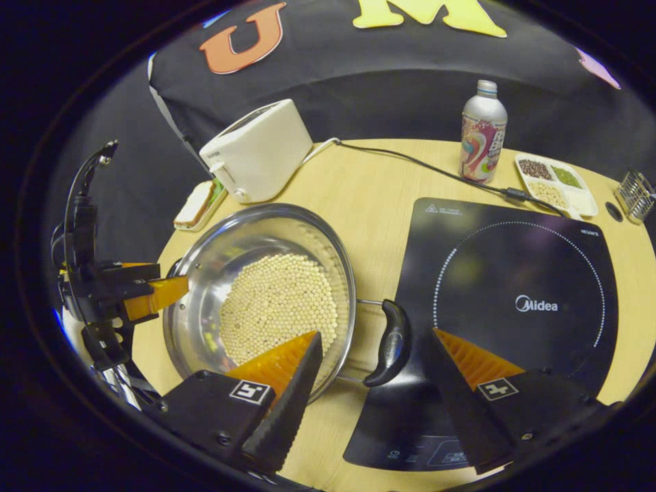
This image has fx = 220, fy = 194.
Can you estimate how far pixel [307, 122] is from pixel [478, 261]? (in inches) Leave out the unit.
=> 23.5
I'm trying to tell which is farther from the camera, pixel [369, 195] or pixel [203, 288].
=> pixel [369, 195]
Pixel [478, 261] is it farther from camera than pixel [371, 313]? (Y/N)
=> N
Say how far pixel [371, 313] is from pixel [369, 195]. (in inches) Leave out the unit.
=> 8.6
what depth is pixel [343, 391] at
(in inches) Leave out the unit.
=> 7.2
